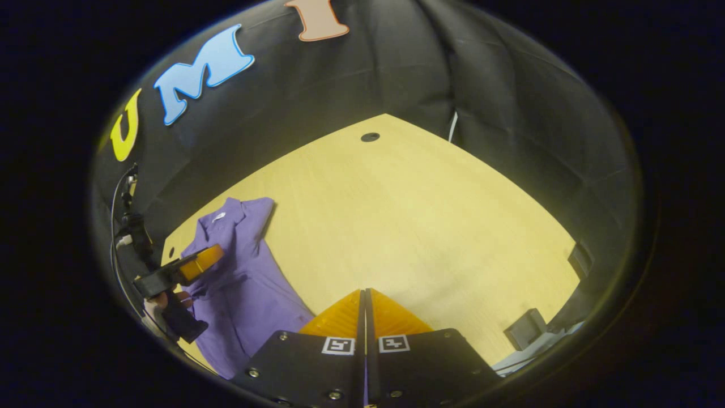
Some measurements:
quick check: the spot at pixel 305,294 or the spot at pixel 310,188 closer to cam?
The spot at pixel 305,294
Tell me how far into the scene the spot at pixel 410,86 sits, measured from the camera.
Approx. 485 mm
Which is farther from the spot the photo was taken from, the spot at pixel 439,283 or the spot at pixel 274,153?
The spot at pixel 274,153
Is the separation between the spot at pixel 354,279 and the camera under 390 mm? Yes or no?
Yes
distance camera the spot at pixel 458,96
Approx. 467 mm
